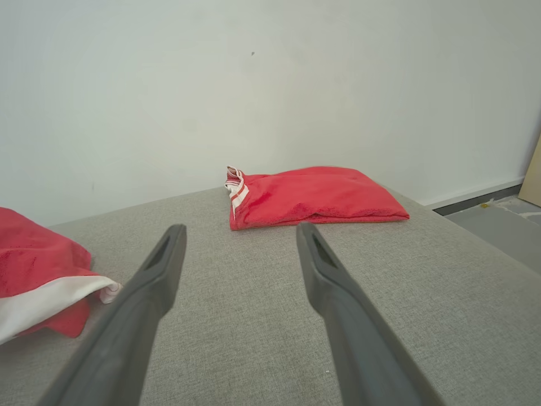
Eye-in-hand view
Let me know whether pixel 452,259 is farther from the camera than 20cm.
Yes.
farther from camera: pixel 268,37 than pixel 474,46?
No.
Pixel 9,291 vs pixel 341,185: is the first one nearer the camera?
Yes.
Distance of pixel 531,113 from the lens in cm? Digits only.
83.7
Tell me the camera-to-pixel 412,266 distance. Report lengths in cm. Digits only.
26.2
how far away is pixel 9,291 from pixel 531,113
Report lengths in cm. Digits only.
120.1
